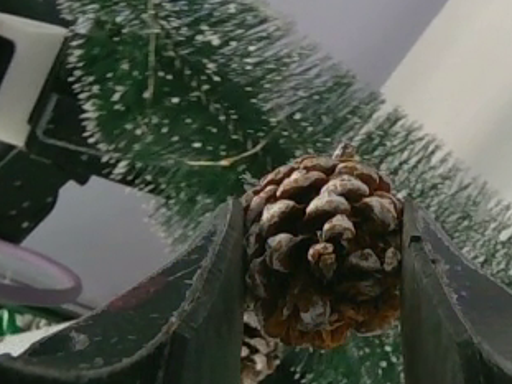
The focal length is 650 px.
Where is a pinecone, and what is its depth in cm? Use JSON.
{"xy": [321, 215], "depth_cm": 13.8}
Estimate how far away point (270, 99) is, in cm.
22.9
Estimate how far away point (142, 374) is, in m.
0.062
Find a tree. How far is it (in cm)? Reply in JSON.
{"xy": [201, 88], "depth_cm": 22.6}
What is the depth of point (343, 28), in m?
0.787
